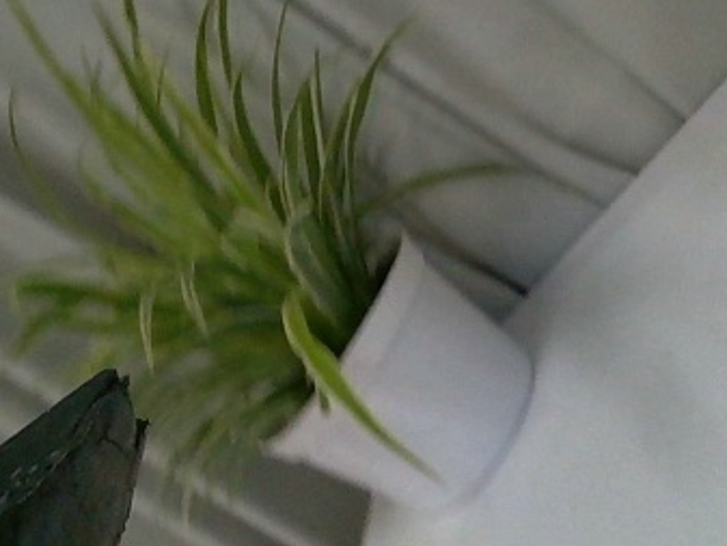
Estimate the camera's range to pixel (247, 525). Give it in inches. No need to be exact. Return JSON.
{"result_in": 31}

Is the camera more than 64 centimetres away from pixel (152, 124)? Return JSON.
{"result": false}

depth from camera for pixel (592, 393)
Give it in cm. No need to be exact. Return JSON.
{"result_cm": 54}

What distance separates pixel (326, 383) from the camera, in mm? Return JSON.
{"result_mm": 356}

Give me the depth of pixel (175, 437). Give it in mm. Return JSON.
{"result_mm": 619}

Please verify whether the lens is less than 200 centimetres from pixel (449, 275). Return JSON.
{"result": true}

